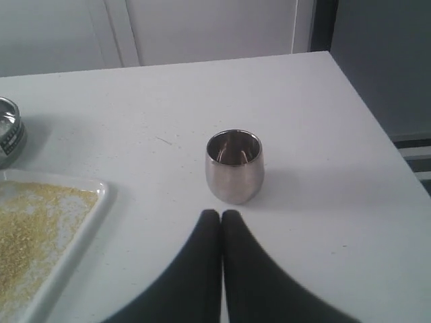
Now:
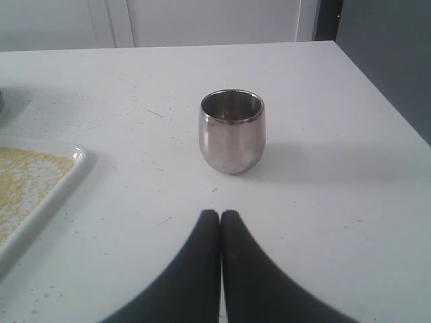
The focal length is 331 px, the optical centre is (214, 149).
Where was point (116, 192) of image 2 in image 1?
[137, 225]
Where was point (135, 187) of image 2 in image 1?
[152, 219]
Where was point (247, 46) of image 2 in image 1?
[246, 62]
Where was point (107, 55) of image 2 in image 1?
[115, 76]
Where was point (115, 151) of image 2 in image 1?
[132, 183]
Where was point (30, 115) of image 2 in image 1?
[53, 147]
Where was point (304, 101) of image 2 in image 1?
[299, 123]
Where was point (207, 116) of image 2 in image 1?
[211, 160]
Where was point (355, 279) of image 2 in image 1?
[339, 301]
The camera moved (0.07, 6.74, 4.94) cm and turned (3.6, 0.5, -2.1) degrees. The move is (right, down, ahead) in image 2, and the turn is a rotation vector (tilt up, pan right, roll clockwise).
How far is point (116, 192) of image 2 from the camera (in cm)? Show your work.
Match in image 1: (137, 225)
Lens distortion: small
Corrected for the turn = (137, 225) rotated by (-3.6, -0.5, 2.1) degrees = (129, 244)
Shift in y = 244 - 192 = 52 px
Pixels from centre = 244 - 149 = 95 px
Depth = (focal length · move down - pixels from centre · move ahead) / shift = (331 · 6.74 - 95 · 4.94) / 52 = (2230.94 - 469.3) / 52 = 1761.64 / 52 = 33.9 cm
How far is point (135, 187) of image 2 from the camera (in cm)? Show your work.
Match in image 1: (152, 219)
Lens distortion: small
Corrected for the turn = (152, 219) rotated by (-3.6, -0.5, 2.1) degrees = (145, 239)
Shift in y = 239 - 187 = 52 px
Pixels from centre = 239 - 149 = 90 px
Depth = (focal length · move down - pixels from centre · move ahead) / shift = (331 · 6.74 - 90 · 4.94) / 52 = (2230.94 - 444.6) / 52 = 1786.34 / 52 = 34.4 cm
